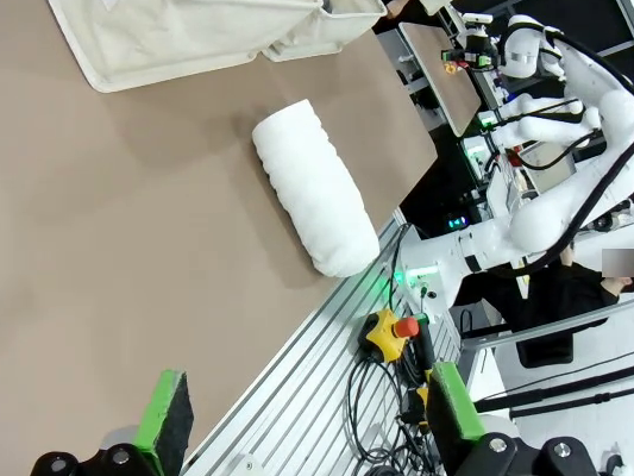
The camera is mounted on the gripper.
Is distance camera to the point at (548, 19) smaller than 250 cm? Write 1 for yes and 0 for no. 0
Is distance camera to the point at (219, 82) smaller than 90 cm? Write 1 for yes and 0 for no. 1
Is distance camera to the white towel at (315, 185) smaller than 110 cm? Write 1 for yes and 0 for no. 1
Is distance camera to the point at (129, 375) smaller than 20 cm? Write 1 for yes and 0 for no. 0
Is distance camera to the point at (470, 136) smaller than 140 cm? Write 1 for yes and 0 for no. 0
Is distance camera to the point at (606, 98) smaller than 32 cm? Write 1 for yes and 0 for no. 0
